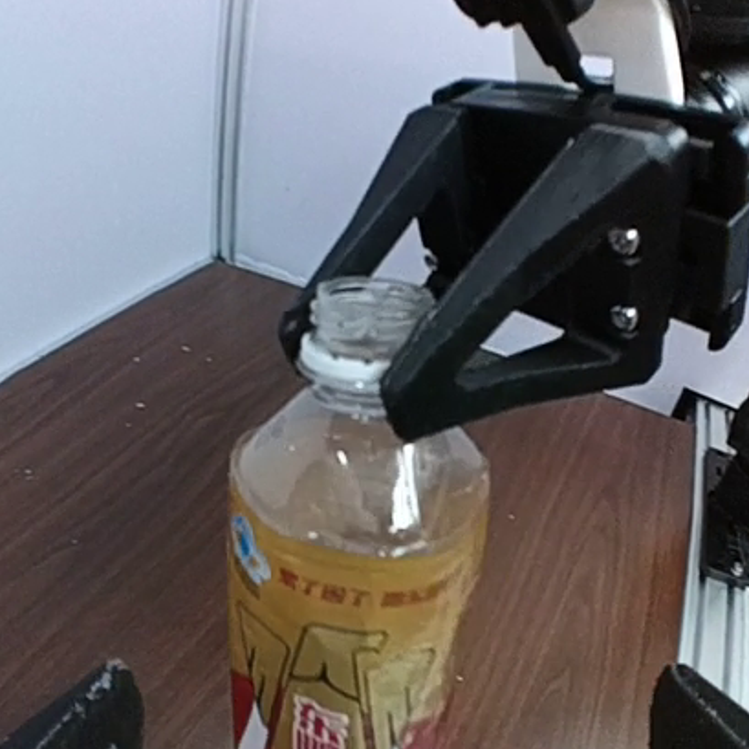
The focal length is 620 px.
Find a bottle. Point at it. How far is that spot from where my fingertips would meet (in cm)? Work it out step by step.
Where the fingertips would meet: at (396, 707), depth ≈ 9.3 cm
Bottle: at (359, 524), depth ≈ 12.6 cm
Ahead = object depth - fingertip depth = 12.6 - 9.3 = 3.3 cm
Right of the fingertips ≈ -0.7 cm
Down from the fingertips ≈ -2.5 cm
Total distance = √(ahead² + right² + down²) = √(3.3² + (-0.7)² + (-2.5)²) = 4.2 cm
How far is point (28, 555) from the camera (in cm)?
41.2
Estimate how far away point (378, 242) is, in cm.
14.5
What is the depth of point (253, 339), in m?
0.714
